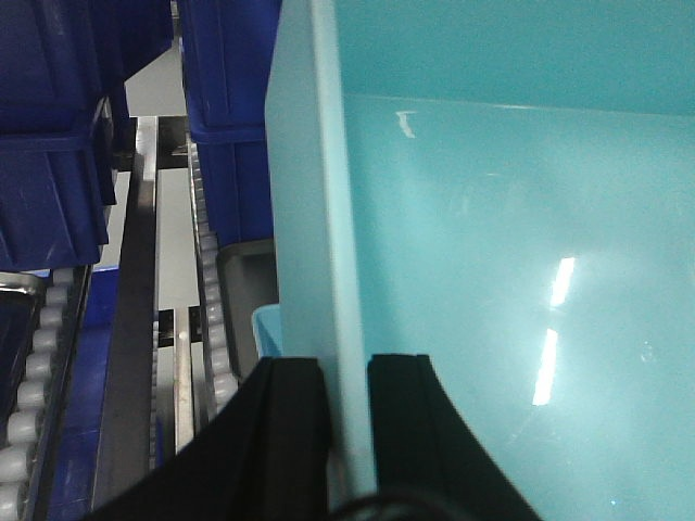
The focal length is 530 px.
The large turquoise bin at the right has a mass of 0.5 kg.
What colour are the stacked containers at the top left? Dark blue.
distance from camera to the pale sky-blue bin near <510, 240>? About 22.5 cm.
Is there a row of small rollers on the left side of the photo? Yes, there is.
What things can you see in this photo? Dark blue containers, a large turquoise bin, roller tracks, grey trays and black gripper fingers.
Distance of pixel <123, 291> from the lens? About 61.2 cm.
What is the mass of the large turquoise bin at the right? The large turquoise bin has a mass of 0.5 kg.
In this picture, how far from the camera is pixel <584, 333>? About 22.1 cm.
